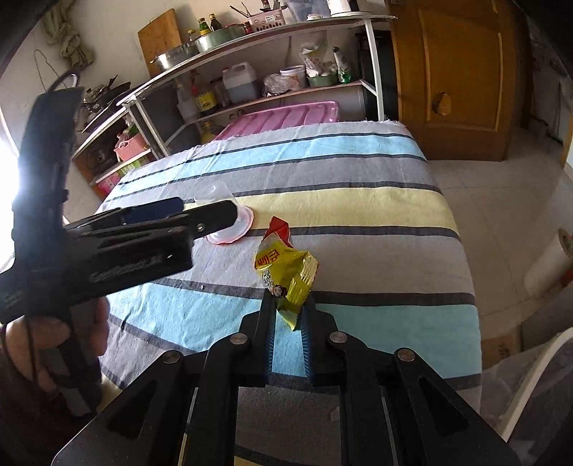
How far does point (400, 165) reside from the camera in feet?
0.606

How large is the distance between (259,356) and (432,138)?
1.194 meters

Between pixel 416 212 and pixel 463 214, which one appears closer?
pixel 416 212

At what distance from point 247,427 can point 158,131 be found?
1150 millimetres

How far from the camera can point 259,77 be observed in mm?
948

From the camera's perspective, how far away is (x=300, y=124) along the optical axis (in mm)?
749

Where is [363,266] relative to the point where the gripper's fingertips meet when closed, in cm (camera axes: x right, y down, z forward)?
(4.8, -2.0, 0.4)

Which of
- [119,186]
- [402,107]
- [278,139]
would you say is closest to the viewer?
[278,139]

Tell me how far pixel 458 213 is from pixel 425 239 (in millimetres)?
856

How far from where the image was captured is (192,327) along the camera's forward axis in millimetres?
137

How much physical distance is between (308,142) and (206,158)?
0.511ft

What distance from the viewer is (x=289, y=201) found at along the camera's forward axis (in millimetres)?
190

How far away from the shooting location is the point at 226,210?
0.478 ft

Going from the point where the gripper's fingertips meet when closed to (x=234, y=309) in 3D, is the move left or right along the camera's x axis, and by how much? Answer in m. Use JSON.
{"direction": "left", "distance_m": 0.034}

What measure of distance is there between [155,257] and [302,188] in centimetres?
14.6

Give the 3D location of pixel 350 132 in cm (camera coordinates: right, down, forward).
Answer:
(8.2, -13.5, 24.4)

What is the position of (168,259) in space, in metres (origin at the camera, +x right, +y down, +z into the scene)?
(-0.050, 0.008, 0.086)

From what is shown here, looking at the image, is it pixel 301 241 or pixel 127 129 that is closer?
pixel 301 241

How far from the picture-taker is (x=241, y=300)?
0.463 feet

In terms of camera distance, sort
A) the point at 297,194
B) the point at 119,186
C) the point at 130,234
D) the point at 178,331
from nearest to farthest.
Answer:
the point at 130,234
the point at 178,331
the point at 297,194
the point at 119,186

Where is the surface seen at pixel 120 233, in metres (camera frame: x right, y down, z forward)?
(-0.080, -0.004, 0.086)

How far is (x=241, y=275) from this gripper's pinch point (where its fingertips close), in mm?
42

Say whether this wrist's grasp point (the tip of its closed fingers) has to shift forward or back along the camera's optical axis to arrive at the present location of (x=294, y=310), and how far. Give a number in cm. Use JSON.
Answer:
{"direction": "back", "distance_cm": 2.5}

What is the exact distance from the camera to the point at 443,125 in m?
0.756

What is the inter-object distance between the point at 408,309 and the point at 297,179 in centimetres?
15.2

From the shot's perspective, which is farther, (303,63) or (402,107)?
(303,63)

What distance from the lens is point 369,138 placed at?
0.741 feet
